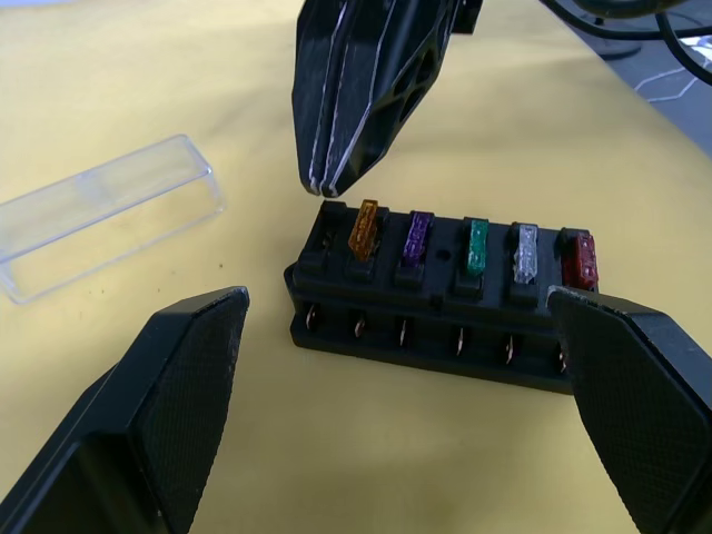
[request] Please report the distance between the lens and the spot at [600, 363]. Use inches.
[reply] 3.2
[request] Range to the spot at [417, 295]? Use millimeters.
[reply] 133
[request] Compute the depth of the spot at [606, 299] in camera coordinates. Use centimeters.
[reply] 8.5
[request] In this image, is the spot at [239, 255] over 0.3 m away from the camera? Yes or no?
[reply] No.
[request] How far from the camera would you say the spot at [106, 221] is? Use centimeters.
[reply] 19.2
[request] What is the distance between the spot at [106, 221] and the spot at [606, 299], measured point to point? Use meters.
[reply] 0.193
